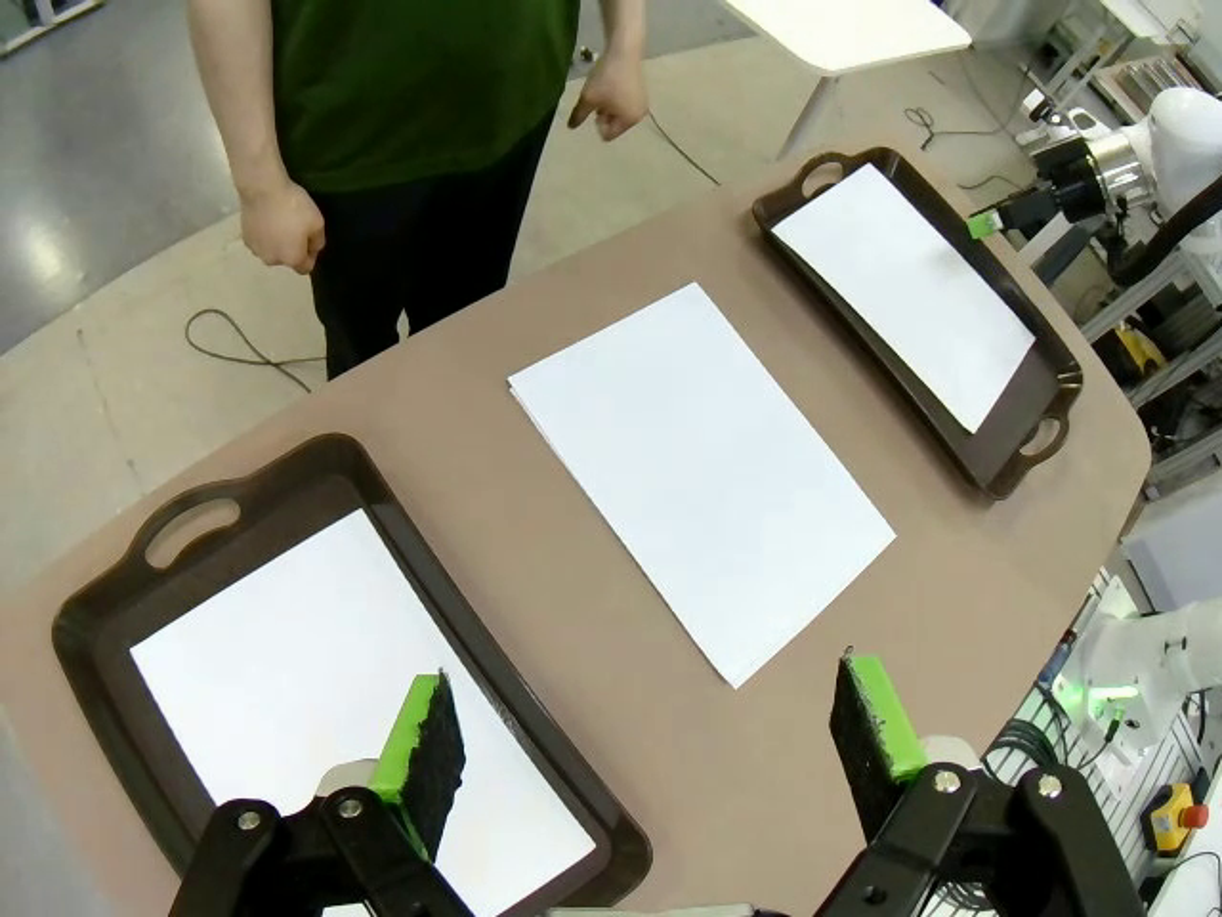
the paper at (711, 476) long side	302 mm.
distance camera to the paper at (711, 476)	564 mm.
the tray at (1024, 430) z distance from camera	664 mm.
